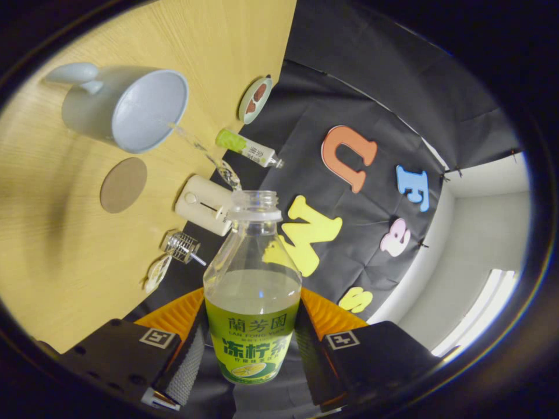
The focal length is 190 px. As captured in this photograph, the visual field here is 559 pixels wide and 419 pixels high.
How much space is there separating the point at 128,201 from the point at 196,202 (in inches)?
7.09

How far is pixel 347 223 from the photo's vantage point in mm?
854

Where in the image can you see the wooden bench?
(52, 245)

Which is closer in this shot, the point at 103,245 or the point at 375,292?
the point at 103,245

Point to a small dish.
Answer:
[255,100]

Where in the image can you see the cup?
[127,111]

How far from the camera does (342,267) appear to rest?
895 millimetres

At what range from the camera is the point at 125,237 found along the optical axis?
1.055ft

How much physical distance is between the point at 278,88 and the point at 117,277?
101.4 centimetres

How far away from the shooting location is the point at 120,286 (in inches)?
14.00

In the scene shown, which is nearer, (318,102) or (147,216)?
(147,216)

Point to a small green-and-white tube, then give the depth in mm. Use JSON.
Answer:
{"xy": [248, 148], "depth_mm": 477}

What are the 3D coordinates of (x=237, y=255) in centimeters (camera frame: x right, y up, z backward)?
(-2.4, -3.0, -10.2)

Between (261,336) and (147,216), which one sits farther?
(147,216)

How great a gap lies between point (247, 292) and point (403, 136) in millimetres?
1209

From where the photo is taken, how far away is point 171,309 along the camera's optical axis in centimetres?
8.4

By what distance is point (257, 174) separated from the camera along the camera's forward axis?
2.368 ft

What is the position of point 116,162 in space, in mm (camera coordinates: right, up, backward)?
(-250, 89, -201)

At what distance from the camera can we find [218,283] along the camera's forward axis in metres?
0.095

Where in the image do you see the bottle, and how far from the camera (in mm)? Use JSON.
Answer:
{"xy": [253, 291], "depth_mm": 90}

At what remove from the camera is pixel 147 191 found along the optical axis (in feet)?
1.126

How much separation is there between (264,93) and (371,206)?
758mm

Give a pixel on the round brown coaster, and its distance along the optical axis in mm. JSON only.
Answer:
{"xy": [123, 184], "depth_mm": 248}
